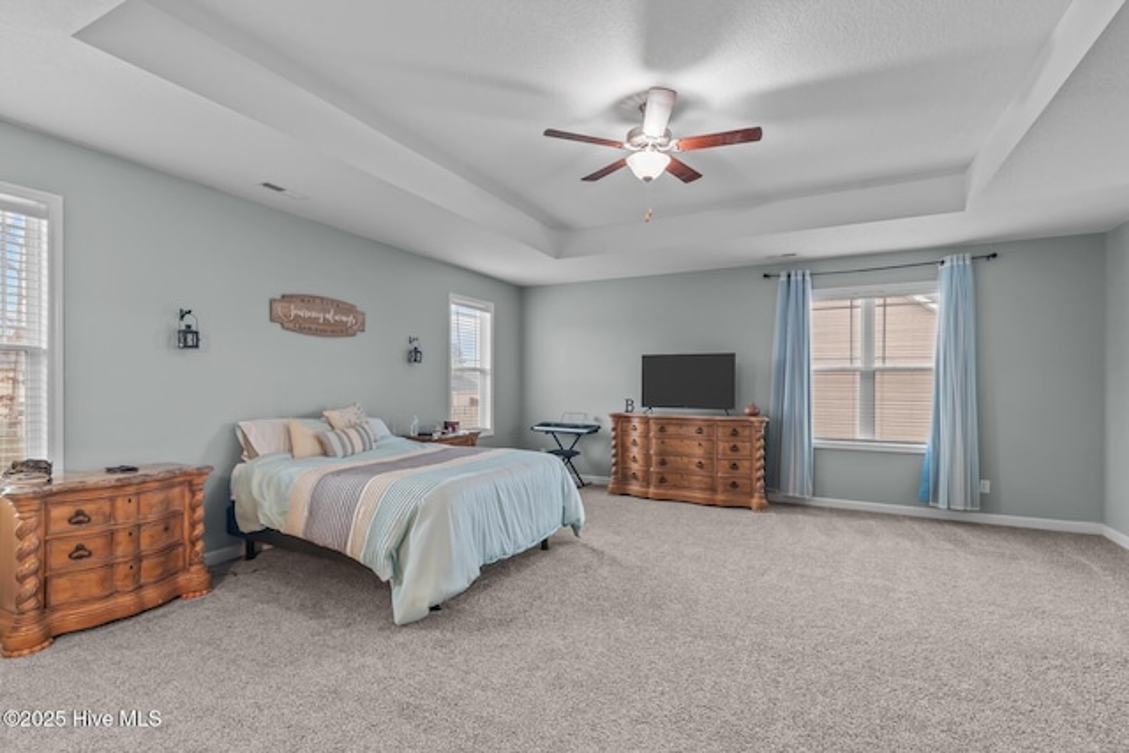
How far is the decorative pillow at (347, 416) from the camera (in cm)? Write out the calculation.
Edge pixels: (324, 419), (364, 411)
Real size ≈ 32.1 cm
Apparent size = √((364 − 324)² + (419 − 411)²) = 41 px
Focal length ≈ 550 px
Distance from the camera = focal length × real size ÷ apparent size = 550 × 32.1 ÷ 41 = 430.6 cm
